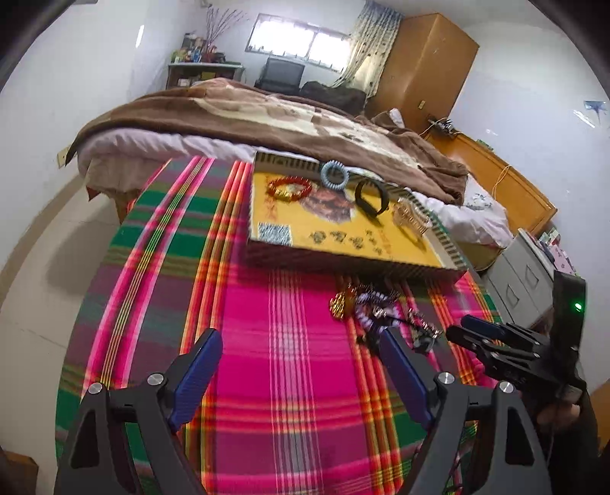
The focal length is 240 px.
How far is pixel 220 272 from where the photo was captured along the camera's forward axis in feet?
0.696

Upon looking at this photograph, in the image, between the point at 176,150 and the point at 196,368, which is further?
the point at 176,150

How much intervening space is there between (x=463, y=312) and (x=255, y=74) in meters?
2.789

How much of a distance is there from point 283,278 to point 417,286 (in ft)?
0.599

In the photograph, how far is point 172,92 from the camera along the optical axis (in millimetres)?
614

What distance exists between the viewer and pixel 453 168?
3.744 feet

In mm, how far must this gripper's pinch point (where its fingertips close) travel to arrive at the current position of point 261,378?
62

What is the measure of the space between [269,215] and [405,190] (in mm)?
316

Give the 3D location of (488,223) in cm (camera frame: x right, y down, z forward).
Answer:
(89.9, -21.0, 85.8)

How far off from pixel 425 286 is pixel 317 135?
76.3 cm

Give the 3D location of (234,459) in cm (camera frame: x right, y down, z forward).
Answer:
(-4.4, 12.5, 10.9)

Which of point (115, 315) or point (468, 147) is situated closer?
point (115, 315)

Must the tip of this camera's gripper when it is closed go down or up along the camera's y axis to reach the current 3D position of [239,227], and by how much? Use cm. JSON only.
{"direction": "up", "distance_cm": 8.0}

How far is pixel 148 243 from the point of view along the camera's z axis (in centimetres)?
20.5

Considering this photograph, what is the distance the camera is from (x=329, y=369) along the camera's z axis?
178 millimetres

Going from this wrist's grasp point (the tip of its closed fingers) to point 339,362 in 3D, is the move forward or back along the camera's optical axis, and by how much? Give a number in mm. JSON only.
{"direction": "forward", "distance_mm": 54}

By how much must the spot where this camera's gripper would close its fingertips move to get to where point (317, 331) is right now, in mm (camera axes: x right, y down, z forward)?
(14, 22, 70)

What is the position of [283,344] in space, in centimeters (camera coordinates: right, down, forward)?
(-1.5, 6.3, 18.3)

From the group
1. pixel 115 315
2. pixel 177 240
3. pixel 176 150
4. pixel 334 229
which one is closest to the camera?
pixel 115 315

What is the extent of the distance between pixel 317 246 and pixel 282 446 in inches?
8.24

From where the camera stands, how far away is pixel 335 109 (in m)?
1.610

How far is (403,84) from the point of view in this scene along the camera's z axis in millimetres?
1535

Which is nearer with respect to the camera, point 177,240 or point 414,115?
point 177,240

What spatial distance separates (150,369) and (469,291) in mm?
440

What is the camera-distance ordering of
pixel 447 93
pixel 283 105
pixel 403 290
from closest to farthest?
pixel 403 290 → pixel 283 105 → pixel 447 93

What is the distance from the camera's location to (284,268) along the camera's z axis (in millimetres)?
235

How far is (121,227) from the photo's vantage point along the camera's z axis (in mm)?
205
